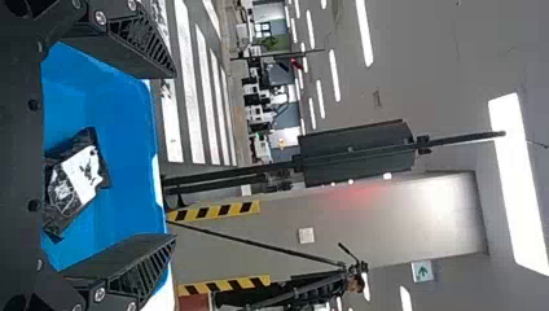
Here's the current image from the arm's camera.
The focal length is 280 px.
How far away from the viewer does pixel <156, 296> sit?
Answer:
Looks like 21.8 in.
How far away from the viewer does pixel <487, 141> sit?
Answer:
Looks like 89.9 in.
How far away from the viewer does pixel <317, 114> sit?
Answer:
Looks like 325.6 in.
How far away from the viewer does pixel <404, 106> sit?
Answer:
Looks like 143.4 in.
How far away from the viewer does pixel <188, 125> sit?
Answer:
Looks like 133.7 in.
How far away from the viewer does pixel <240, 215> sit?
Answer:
Looks like 97.2 in.
